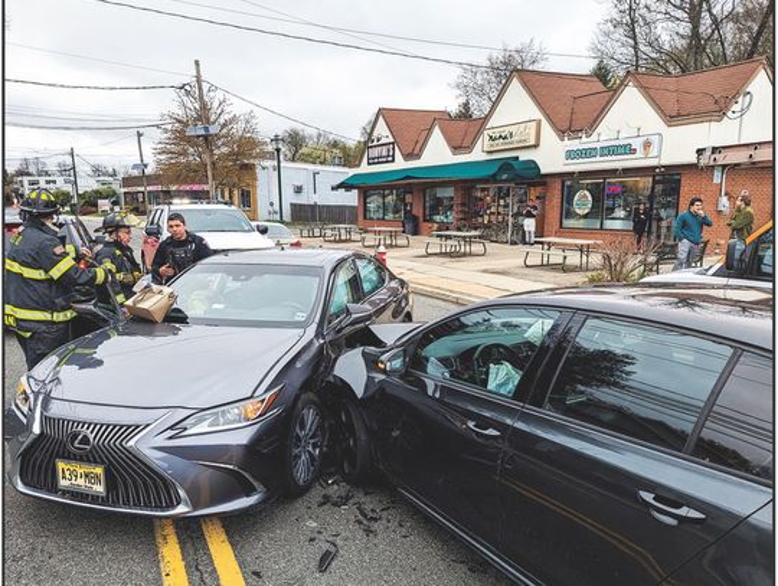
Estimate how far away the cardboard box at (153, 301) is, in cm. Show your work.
Endpoints: (124, 303), (174, 303)
Actual span ≈ 37.4 cm
Span in pixels = 174 - 124 = 50 px
Focal length ≈ 540 px
Depth = focal length · actual span / span in pixels = 540 · 37.4 / 50 = 403.9 cm
